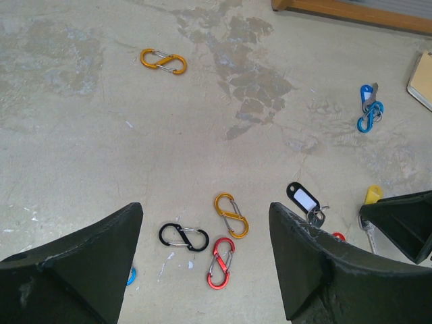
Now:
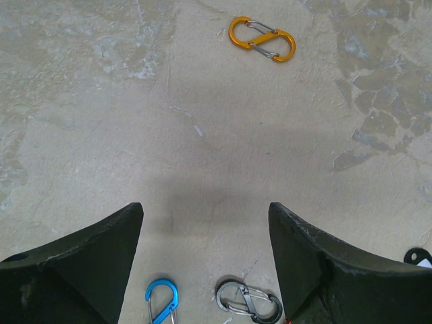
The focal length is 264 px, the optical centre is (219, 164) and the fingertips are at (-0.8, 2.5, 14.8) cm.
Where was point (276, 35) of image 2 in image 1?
[172, 58]
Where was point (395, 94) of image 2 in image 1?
[258, 87]
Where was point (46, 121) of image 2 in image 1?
[12, 130]
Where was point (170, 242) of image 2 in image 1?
[119, 204]
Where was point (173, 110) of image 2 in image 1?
[108, 112]
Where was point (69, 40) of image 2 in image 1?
[25, 73]
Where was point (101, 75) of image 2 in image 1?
[52, 94]
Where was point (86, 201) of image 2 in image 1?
[50, 183]
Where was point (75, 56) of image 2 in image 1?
[30, 83]
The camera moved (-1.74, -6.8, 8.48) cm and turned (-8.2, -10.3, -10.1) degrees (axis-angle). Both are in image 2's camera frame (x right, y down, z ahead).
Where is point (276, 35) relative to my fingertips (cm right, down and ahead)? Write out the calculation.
Match in image 1: (172, 58)
Lens distortion: small
With the camera's turn undone = (172, 58) rotated by (8.2, 10.3, 10.1) degrees = (242, 10)
Disparity in x = 242 - 276 = -34 px
Pixels from centre = 242 - 219 = 23 px
Depth = (focal length * move right - pixels from centre * move ahead) / disparity = (264 * (-1.74) - 23 * 8.48) / (-34) = (-459.36 - 195.04) / (-34) = -654.4 / (-34) = 19.2 cm
Right of the camera = (x - centre x) * depth / focal length = (276 - 219) * 19.2 / 264 = 4.1 cm
Down from the camera = (y - centre y) * depth / focal length = (35 - 164) * 19.2 / 264 = -9.4 cm
From the fingertips = (right, down, depth) - fingertips = (4.1, -9.4, 19.2) - (-0.8, 2.5, 14.8) = (4.9, -11.9, 4.4) cm
Between the fingers? no
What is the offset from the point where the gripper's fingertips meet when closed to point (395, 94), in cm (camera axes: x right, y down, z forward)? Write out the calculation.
Match in image 1: (258, 87)
Lens distortion: small
With the camera's turn undone = (258, 87) rotated by (8.2, 10.3, 10.1) degrees = (330, 52)
Disparity in x = 330 - 395 = -65 px
Pixels from centre = 330 - 219 = 111 px
Depth = (focal length * move right - pixels from centre * move ahead) / disparity = (264 * (-1.74) - 111 * 8.48) / (-65) = (-459.36 - 941.28) / (-65) = -1400.64 / (-65) = 21.5 cm
Right of the camera ~ 14.6 cm
Down from the camera ~ -5.7 cm
From the fingertips = (right, down, depth) - fingertips = (14.6, -5.7, 21.5) - (-0.8, 2.5, 14.8) = (15.4, -8.2, 6.7) cm
Between the fingers? no
